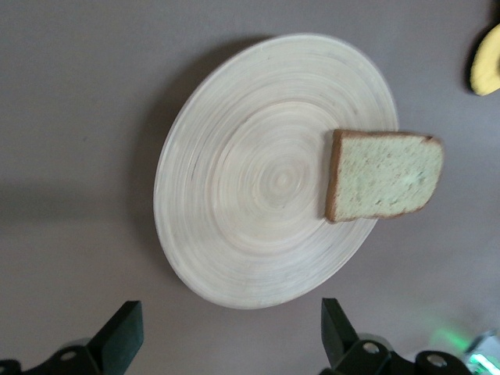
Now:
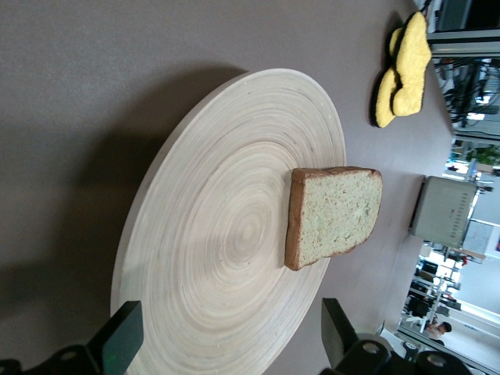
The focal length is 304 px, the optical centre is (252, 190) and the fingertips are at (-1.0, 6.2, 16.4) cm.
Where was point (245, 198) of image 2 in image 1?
[279, 149]
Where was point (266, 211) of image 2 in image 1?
[303, 164]
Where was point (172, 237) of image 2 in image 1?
[204, 168]
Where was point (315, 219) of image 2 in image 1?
[353, 178]
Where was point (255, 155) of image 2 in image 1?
[288, 112]
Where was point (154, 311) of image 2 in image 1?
[188, 217]
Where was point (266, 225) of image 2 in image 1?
[304, 177]
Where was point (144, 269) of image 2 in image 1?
[178, 185]
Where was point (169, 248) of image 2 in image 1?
[202, 175]
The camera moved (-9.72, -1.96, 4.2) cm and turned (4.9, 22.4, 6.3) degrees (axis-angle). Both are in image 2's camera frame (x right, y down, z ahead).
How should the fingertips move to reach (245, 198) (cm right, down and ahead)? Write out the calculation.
Same point in image 1: (279, 149)
Lens distortion: small
With the camera's turn undone = (279, 149) rotated by (-4.9, -22.4, -6.3) degrees = (154, 178)
Parallax in x = 154 - 245 = -91 px
Pixels from centre = 154 - 252 = -98 px
Depth = (focal length · move right - pixels from centre · move ahead) / parallax = (304 · (-9.72) - (-98) · 4.2) / (-91) = (-2954.88 - (-411.6)) / (-91) = -2543.28 / (-91) = 27.9 cm
Right of the camera = (x - centre x) · depth / focal length = (245 - 252) · 27.9 / 304 = -0.6 cm
Down from the camera = (y - centre y) · depth / focal length = (198 - 190) · 27.9 / 304 = 0.7 cm
Offset = (right, down, depth) - fingertips = (-0.6, 0.7, 27.9) - (-1.0, 6.2, 16.4) = (0.4, -5.5, 11.5) cm
Between the fingers? no
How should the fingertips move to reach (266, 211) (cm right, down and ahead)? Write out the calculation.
Same point in image 1: (303, 164)
Lens distortion: small
With the camera's turn undone = (303, 164) rotated by (-4.9, -22.4, -6.3) degrees = (181, 191)
Parallax in x = 181 - 266 = -85 px
Pixels from centre = 181 - 252 = -71 px
Depth = (focal length · move right - pixels from centre · move ahead) / parallax = (304 · (-9.72) - (-71) · 4.2) / (-85) = (-2954.88 - (-298.2)) / (-85) = -2656.68 / (-85) = 31.3 cm
Right of the camera = (x - centre x) · depth / focal length = (266 - 252) · 31.3 / 304 = 1.4 cm
Down from the camera = (y - centre y) · depth / focal length = (211 - 190) · 31.3 / 304 = 2.2 cm
Offset = (right, down, depth) - fingertips = (1.4, 2.2, 31.3) - (-1.0, 6.2, 16.4) = (2.4, -4.0, 14.9) cm
Between the fingers? no
